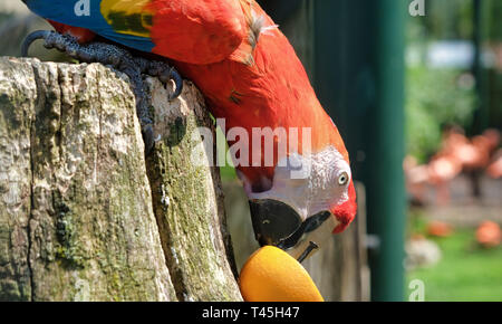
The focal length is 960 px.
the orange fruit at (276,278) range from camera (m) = 0.756
